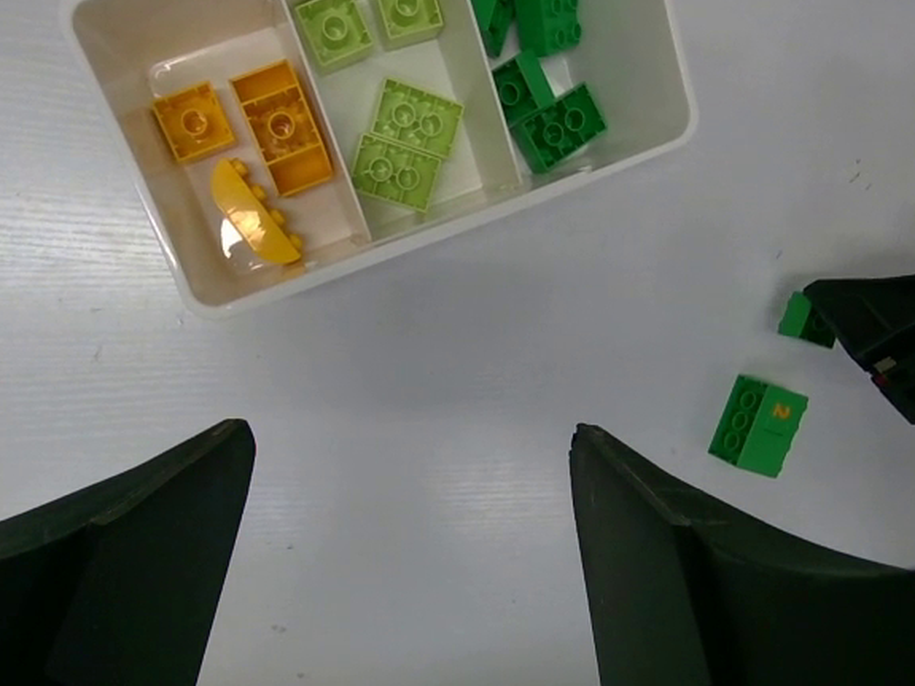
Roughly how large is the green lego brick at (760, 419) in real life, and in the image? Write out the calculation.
True span ≈ 6.3 cm
Edge pixels: (741, 468), (774, 386)
Span in pixels = √((774 - 741)² + (468 - 386)²) = 88 px
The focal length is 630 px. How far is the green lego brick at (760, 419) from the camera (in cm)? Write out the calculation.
Distance = focal length × true span / span in pixels = 630 × 6.3 / 88 = 45.1 cm
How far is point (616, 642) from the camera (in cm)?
10.5
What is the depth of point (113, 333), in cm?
35.8
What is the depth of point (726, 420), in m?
0.465
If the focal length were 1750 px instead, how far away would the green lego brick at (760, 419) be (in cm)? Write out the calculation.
Distance = focal length × true span / span in pixels = 1750 × 6.3 / 88 = 125.3 cm
